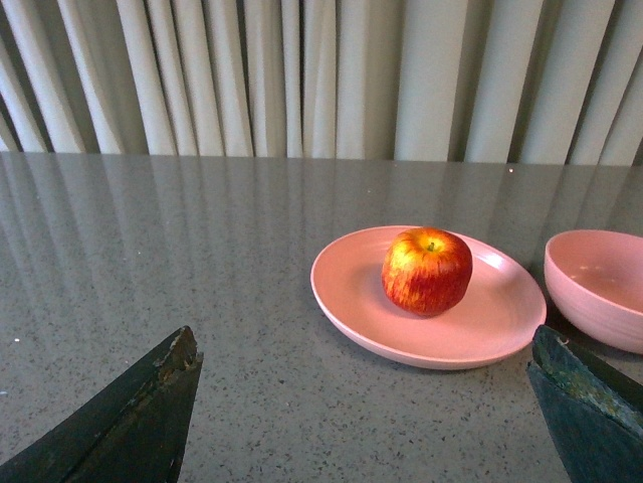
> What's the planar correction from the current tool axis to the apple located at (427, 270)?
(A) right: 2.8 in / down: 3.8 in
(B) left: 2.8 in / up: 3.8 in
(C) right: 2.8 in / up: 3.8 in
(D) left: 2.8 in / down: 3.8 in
(A) right: 2.8 in / down: 3.8 in
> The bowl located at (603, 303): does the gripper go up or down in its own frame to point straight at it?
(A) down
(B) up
(A) down
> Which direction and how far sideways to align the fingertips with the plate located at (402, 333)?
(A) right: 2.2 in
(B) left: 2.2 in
(A) right: 2.2 in
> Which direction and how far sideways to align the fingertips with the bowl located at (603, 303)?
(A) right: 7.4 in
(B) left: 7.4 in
(A) right: 7.4 in
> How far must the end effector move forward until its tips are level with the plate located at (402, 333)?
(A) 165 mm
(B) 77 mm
(A) 165 mm
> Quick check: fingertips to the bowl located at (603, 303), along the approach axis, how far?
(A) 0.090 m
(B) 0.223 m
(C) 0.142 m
(C) 0.142 m
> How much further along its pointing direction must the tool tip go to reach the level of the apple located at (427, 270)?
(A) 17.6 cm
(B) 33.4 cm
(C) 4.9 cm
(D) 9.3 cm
(A) 17.6 cm
